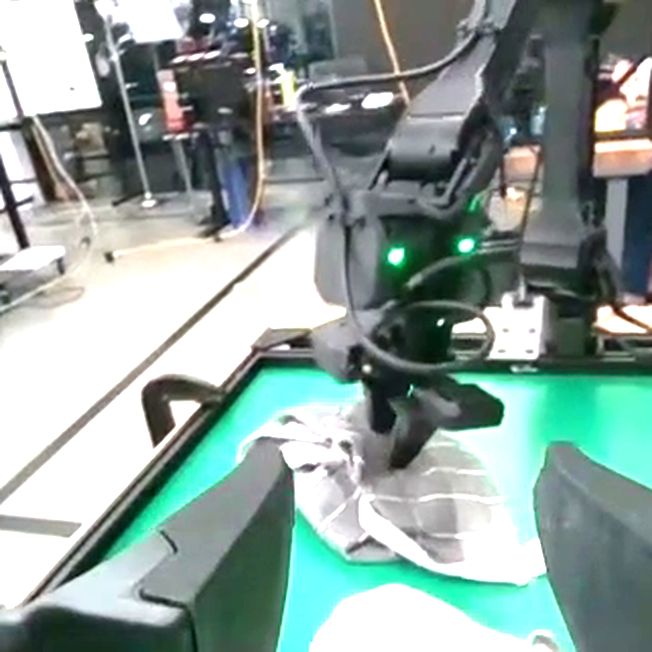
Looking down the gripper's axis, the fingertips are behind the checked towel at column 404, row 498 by 36.4 cm.
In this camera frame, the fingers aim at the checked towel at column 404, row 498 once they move down.
